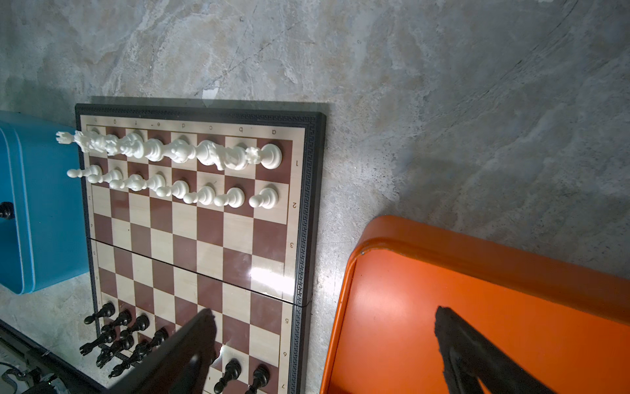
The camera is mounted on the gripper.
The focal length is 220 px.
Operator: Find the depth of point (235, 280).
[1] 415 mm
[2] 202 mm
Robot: [2] 202 mm
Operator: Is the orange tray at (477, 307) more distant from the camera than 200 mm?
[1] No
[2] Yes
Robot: [1] No
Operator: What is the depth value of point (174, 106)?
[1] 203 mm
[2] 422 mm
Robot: [1] 203 mm
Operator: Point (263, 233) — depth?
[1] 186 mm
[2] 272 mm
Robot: [1] 186 mm
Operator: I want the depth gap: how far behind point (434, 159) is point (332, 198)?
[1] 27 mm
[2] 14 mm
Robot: [1] 27 mm
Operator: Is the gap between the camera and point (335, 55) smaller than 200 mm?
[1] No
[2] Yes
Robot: [2] Yes
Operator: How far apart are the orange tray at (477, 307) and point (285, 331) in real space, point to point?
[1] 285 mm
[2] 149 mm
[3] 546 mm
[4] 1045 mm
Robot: [2] 149 mm
